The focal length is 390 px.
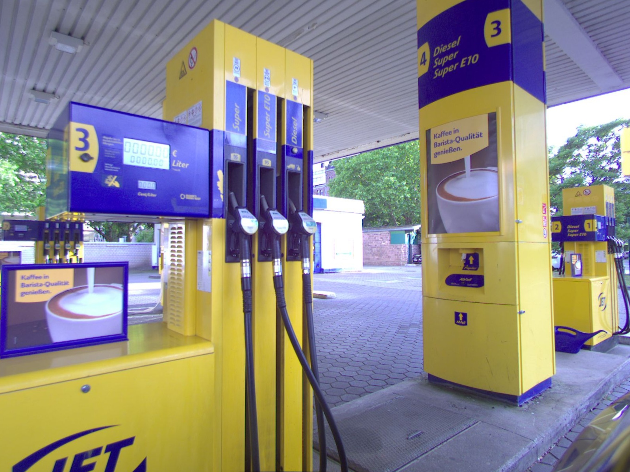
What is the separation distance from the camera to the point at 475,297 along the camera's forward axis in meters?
12.7

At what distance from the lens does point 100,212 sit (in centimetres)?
132

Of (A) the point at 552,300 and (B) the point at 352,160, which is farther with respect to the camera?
(B) the point at 352,160

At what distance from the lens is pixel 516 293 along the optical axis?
14.3 metres

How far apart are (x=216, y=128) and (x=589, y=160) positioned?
28.1 metres

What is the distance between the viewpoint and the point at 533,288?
16.5 m

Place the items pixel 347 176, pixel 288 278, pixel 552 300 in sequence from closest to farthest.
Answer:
pixel 552 300
pixel 288 278
pixel 347 176

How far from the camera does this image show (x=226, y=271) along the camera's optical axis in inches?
801

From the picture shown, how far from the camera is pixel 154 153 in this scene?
1.30m

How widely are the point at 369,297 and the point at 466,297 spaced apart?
10.1 feet

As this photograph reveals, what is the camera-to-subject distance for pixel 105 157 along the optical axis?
132 cm

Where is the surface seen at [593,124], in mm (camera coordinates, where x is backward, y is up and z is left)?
(-24097, 6301, -16204)

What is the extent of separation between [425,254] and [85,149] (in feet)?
10.6

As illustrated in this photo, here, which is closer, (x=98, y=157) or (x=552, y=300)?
(x=98, y=157)

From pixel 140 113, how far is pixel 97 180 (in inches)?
11.3

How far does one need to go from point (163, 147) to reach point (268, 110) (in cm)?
62

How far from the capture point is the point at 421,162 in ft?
13.0

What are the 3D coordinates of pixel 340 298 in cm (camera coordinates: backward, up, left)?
(-1106, -168, -71)

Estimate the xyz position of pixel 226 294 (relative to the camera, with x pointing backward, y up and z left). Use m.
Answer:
(-11.72, -1.72, 2.70)

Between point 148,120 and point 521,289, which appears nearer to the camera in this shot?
point 148,120

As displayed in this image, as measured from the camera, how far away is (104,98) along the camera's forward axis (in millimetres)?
1194

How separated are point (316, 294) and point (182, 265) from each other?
14.6 ft

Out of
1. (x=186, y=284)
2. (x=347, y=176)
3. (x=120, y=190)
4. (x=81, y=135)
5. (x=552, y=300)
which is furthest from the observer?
(x=347, y=176)
